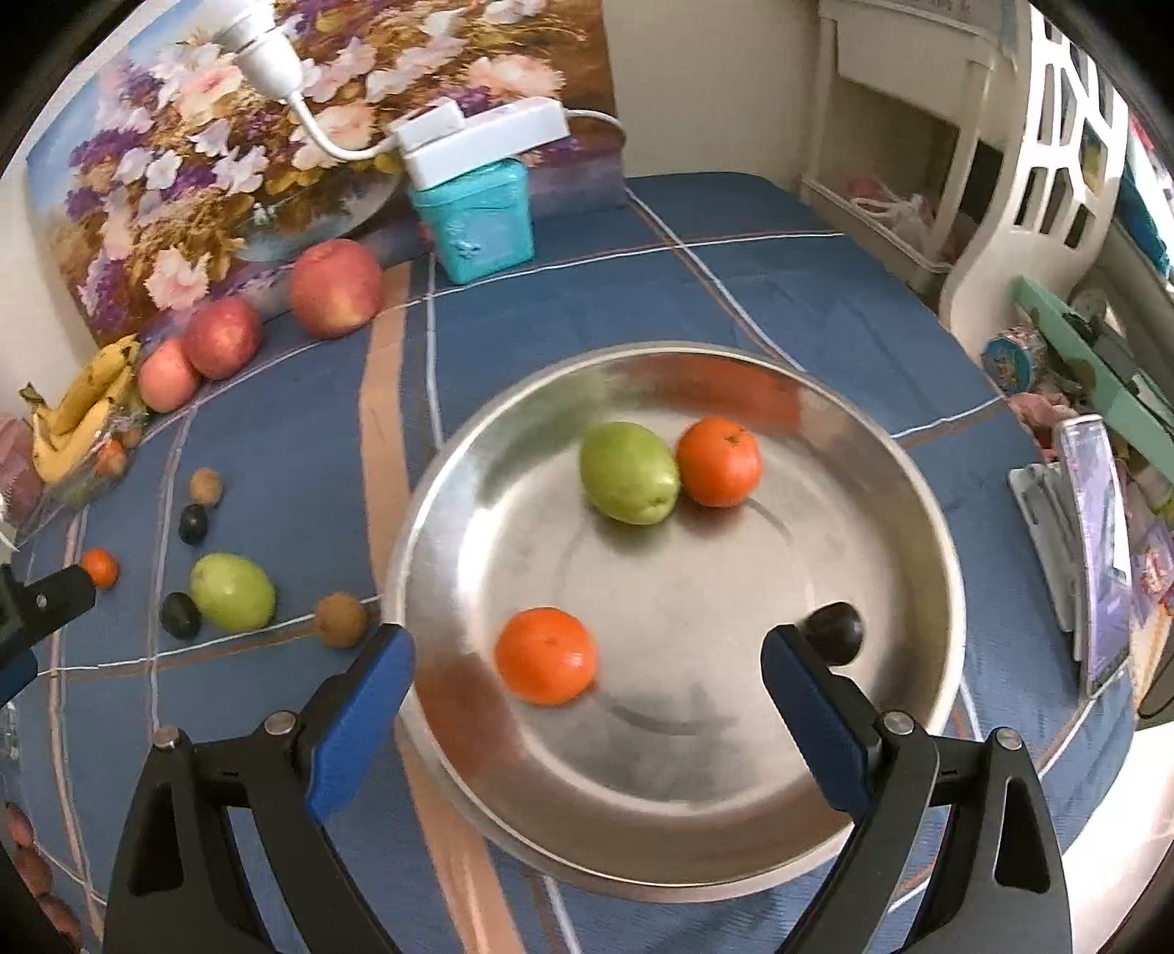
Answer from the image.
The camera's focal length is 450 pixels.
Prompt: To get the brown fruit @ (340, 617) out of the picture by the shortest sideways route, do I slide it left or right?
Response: left

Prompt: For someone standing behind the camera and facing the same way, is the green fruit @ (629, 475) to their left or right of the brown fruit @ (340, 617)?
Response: right

